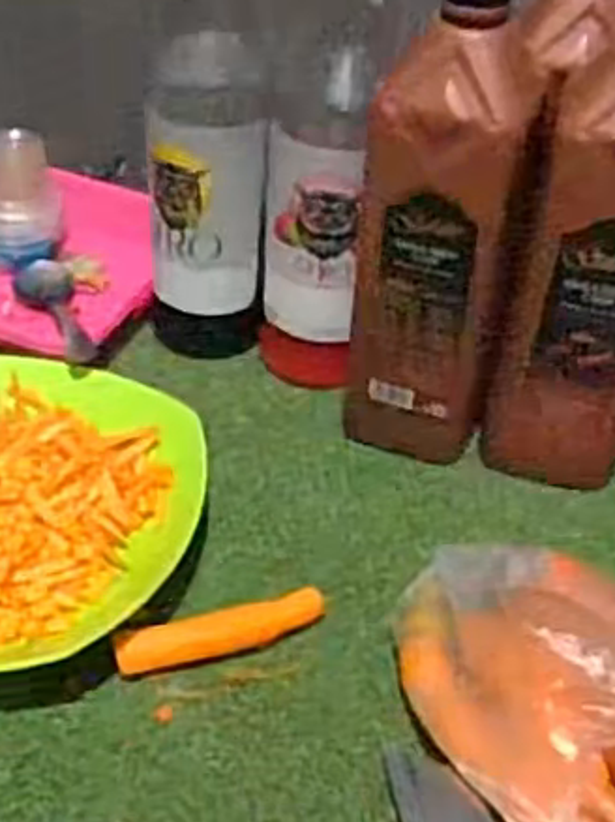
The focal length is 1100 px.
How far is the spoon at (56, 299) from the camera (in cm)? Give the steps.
Edges: (24, 264), (97, 356)
Real size parallel to the image plane ≈ 7.4 cm
Apparent size = √((97 − 24)² + (356 − 264)²) = 117 px
Depth = focal length × real size ÷ apparent size = 1100 × 7.4 ÷ 117 = 69.6 cm
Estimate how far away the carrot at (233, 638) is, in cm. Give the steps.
Edges: (114, 660), (325, 607)
Real size parallel to the image plane ≈ 10.2 cm
Apparent size = √((325 − 114)² + (660 − 607)²) = 218 px
Depth = focal length × real size ÷ apparent size = 1100 × 10.2 ÷ 218 = 51.5 cm
